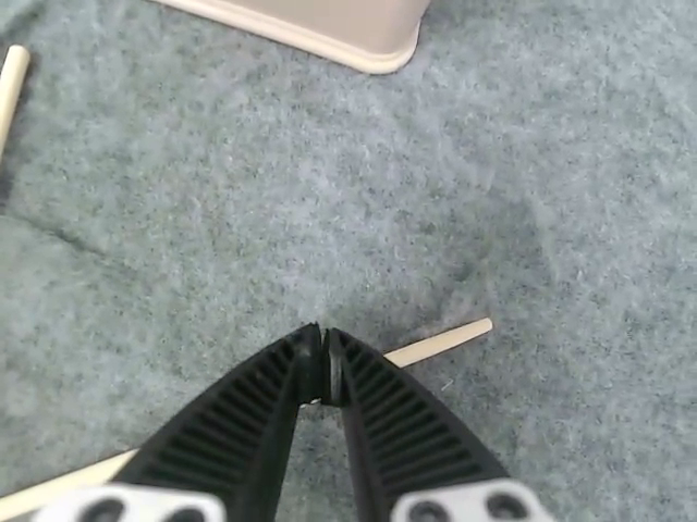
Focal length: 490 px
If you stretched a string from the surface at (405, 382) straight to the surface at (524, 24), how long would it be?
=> 165 millimetres.
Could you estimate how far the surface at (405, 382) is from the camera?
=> 107 millimetres.
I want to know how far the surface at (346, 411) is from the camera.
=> 106 millimetres.
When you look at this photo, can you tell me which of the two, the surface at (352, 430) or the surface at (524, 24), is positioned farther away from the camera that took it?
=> The surface at (524, 24).
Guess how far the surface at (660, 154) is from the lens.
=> 201 millimetres.
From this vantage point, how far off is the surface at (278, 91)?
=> 172 millimetres.
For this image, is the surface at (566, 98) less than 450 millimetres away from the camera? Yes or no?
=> Yes.
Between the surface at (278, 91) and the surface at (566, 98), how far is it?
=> 114 millimetres.
